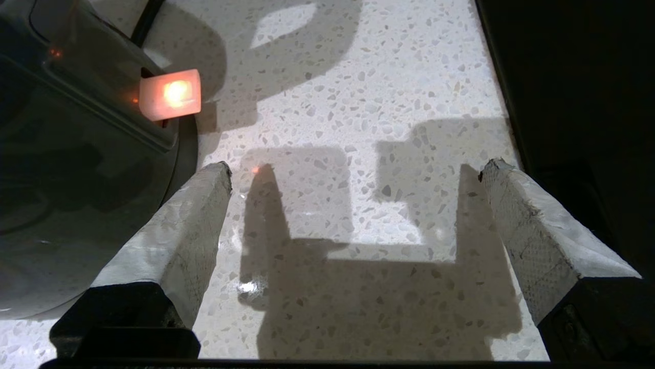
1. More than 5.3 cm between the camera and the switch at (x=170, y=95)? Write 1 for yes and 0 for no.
1
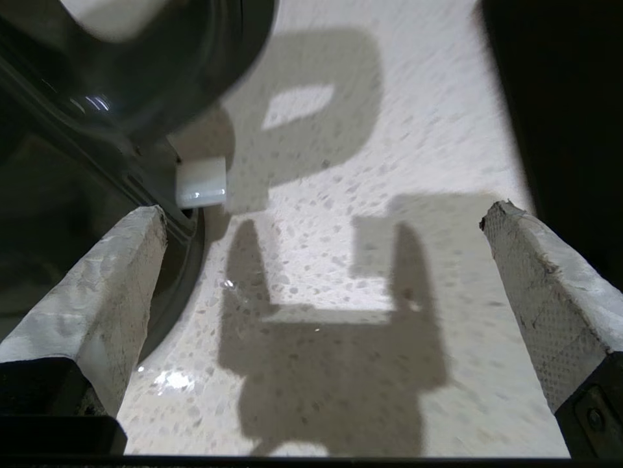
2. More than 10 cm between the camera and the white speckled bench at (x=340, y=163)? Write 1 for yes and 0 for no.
1
